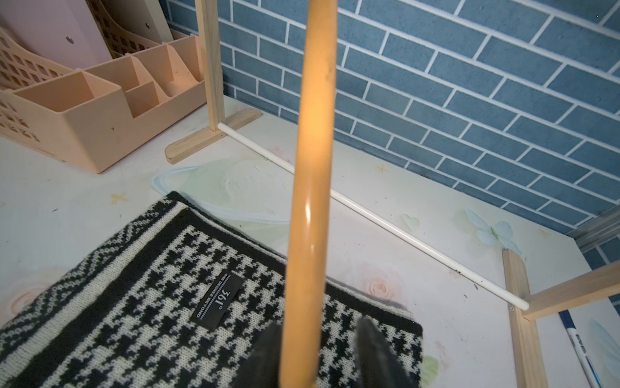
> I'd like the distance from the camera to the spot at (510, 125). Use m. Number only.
0.423
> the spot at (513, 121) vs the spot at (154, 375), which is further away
spot at (513, 121)
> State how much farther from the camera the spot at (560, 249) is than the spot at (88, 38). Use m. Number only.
0.118
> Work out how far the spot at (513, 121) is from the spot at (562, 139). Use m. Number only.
0.093
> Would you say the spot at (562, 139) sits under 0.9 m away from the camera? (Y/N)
Y
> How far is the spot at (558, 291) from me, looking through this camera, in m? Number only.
0.288
